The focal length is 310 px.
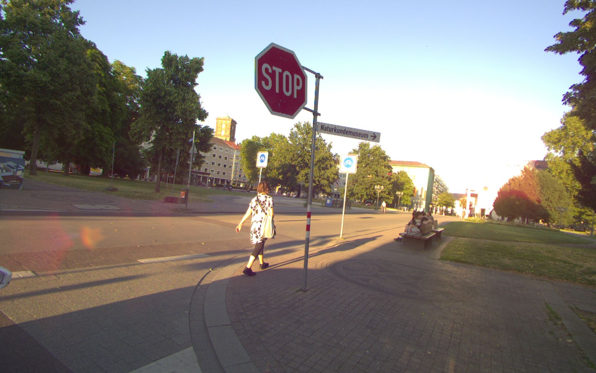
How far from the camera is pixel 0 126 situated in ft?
124

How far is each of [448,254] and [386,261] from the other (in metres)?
2.95

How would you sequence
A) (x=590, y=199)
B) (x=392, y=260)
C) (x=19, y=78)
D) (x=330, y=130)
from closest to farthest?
(x=330, y=130), (x=392, y=260), (x=590, y=199), (x=19, y=78)

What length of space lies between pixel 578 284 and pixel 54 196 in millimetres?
18506

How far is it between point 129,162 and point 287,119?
50.0 m

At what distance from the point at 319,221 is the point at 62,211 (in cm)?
1206

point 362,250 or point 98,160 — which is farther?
point 98,160

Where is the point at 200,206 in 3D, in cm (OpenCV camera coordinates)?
(-580, 66, 1807)

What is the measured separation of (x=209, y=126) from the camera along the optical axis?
70.8ft

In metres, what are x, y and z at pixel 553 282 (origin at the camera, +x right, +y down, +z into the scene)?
(5.83, 1.94, 7.04)

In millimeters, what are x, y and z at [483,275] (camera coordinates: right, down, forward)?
(4265, 1803, 7108)

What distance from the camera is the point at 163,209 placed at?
14.6m

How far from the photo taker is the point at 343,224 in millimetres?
17921

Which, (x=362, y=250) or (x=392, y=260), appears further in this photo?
(x=362, y=250)

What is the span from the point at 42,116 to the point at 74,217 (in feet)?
86.7

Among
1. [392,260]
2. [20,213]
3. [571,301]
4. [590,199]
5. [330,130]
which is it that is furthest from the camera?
[590,199]

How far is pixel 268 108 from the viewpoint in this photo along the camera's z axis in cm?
388

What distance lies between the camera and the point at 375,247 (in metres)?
9.89

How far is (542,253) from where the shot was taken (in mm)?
10855

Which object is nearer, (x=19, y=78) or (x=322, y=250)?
(x=322, y=250)

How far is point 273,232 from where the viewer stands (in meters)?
5.52

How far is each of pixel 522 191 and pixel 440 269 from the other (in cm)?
8325

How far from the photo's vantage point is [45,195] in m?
13.4
